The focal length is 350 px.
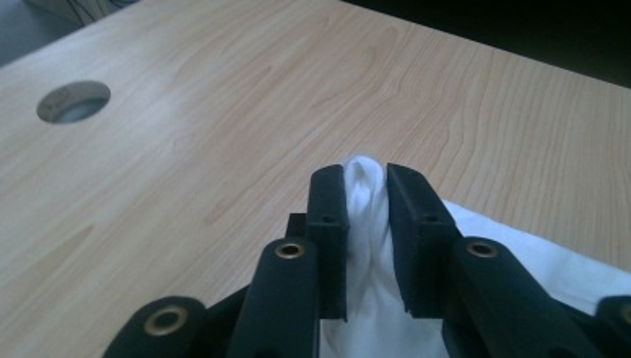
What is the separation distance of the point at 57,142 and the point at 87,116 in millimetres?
29

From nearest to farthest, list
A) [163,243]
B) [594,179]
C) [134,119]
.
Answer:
[163,243] < [594,179] < [134,119]

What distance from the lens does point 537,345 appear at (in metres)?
0.05

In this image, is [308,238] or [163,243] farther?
[163,243]

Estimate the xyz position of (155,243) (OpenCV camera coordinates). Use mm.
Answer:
(-87, 35, 195)

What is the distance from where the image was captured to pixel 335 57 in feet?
1.00

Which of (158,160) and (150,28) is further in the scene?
(150,28)

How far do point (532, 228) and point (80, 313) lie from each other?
244 millimetres

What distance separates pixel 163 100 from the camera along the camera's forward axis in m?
0.27

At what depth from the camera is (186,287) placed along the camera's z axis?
181 mm

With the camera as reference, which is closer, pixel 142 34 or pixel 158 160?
pixel 158 160

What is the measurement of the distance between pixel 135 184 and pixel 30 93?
0.447 feet

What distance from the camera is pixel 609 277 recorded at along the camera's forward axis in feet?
0.59

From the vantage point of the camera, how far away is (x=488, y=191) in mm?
218

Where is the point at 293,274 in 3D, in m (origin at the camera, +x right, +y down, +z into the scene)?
(-0.004, 0.017, 0.065)

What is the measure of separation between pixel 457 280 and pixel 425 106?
0.726ft

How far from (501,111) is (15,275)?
1.055 feet

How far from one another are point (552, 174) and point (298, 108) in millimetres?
180

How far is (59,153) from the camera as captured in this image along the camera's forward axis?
235mm

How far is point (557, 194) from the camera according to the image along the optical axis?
8.52 inches

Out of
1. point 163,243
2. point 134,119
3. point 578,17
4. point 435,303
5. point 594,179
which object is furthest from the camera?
point 578,17

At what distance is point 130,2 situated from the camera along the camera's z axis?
1.48m

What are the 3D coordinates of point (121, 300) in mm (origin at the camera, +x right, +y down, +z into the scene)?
(-95, 60, 177)
